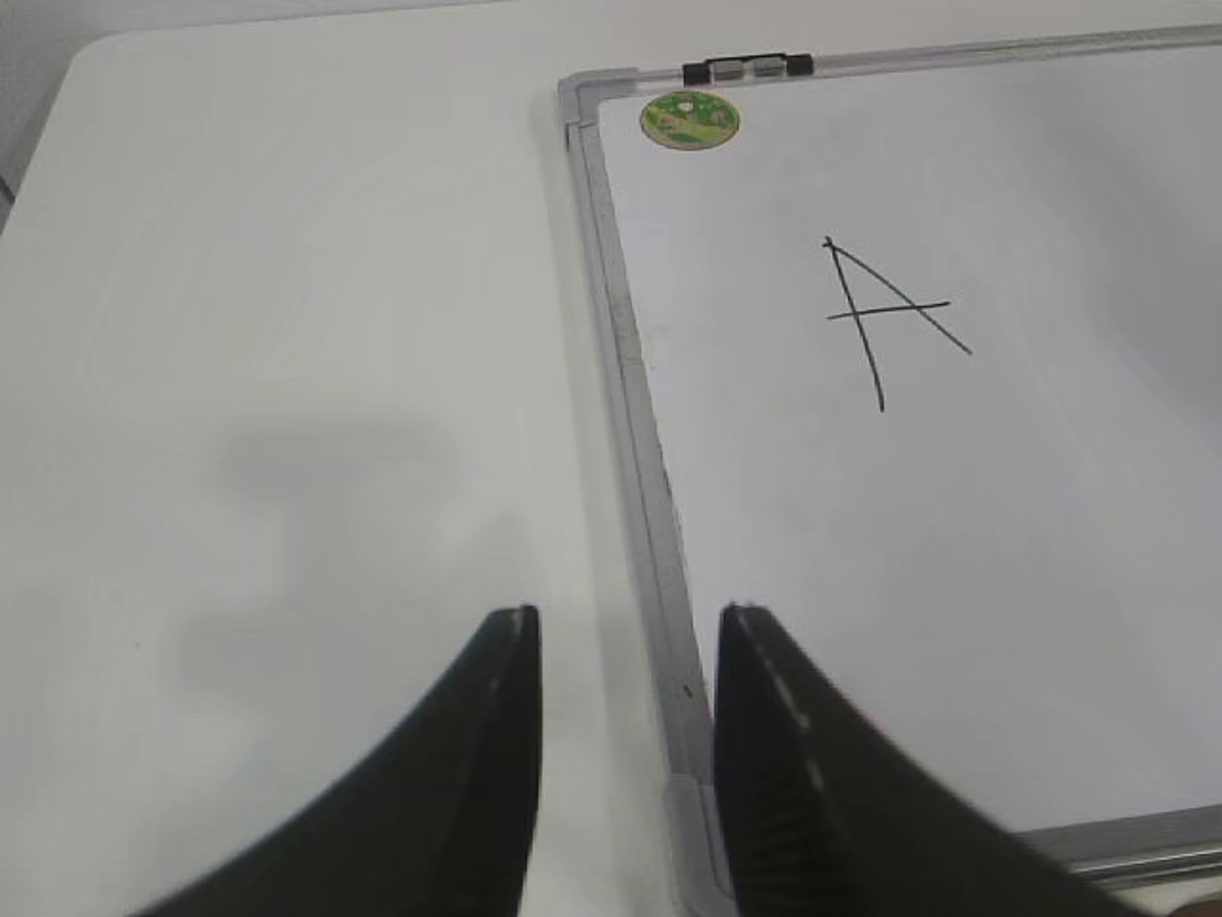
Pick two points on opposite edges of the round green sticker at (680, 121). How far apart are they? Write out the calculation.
Real size ≈ 5.6 cm
Edge pixels: (642, 121), (739, 121)
Size in the image = 739 - 642 = 97 px
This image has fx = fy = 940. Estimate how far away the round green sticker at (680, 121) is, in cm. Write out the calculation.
Distance from the camera = focal length * real size / size in the image = 940 * 5.6 / 97 = 54.3 cm
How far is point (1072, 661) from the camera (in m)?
0.334
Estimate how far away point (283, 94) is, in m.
0.568
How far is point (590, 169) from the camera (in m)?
0.514
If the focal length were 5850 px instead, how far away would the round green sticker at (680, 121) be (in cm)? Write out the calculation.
Distance from the camera = focal length * real size / size in the image = 5850 * 5.6 / 97 = 337.7 cm
